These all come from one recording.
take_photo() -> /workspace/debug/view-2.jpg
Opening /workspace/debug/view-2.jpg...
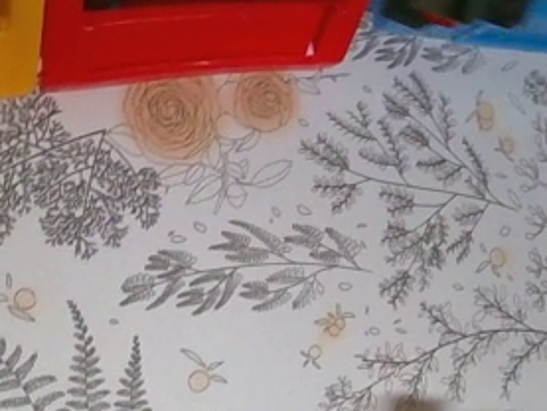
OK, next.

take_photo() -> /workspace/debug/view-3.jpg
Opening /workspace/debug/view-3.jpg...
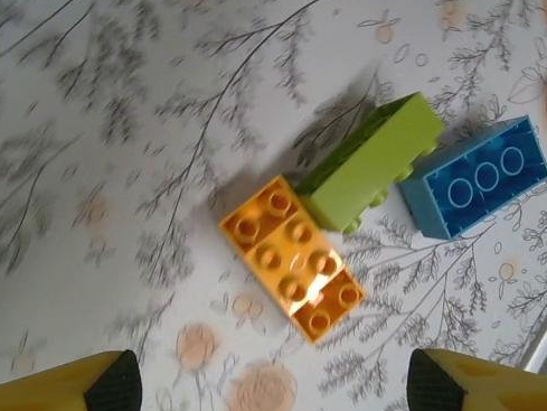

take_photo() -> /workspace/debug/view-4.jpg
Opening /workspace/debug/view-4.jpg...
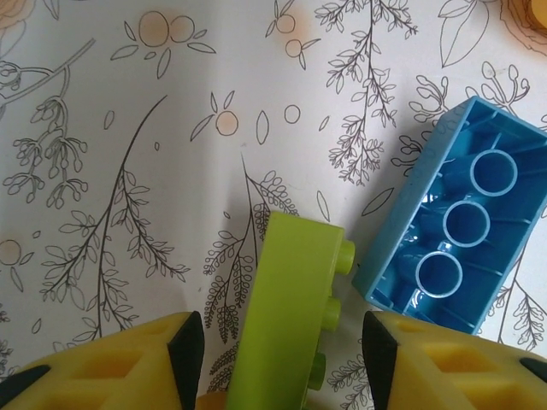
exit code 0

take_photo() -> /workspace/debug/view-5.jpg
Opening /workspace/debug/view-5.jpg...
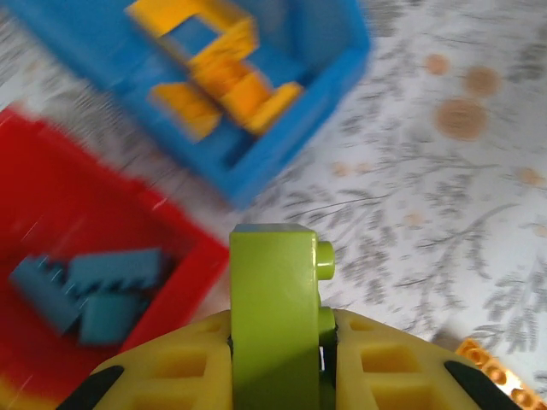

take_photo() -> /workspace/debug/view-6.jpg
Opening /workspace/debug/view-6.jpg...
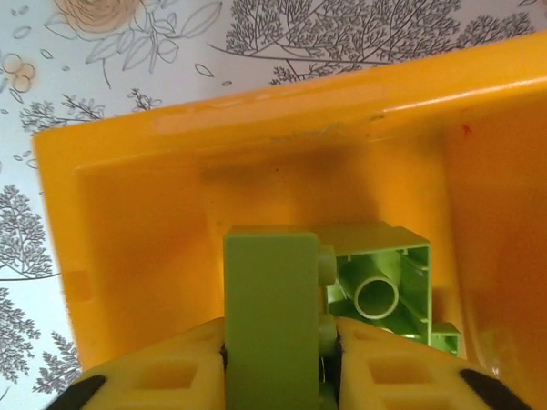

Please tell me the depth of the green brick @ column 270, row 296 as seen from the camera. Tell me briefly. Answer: 2.8 inches, roughly.
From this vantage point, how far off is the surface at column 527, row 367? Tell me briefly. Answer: Close to 4.1 inches.
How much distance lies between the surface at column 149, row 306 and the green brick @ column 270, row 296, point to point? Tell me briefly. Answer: Just about 1.7 inches.
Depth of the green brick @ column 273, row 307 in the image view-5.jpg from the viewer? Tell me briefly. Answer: About 2.8 inches.
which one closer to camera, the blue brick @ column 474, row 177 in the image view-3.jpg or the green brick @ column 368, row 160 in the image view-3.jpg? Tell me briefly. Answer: It looks like the green brick is nearer.
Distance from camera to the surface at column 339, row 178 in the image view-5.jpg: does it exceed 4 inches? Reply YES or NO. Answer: YES
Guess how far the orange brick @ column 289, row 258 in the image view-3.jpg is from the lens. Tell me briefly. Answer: About 6.7 inches from the camera.
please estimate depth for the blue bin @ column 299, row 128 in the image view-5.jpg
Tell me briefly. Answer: Approximately 8.9 inches.
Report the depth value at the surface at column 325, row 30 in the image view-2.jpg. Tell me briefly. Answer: 11.2 inches from the camera.
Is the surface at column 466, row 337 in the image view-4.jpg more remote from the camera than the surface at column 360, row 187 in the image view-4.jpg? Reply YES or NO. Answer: NO
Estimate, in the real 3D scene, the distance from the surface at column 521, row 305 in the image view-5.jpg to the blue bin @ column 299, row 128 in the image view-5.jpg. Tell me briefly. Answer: Looks like 7.5 inches.
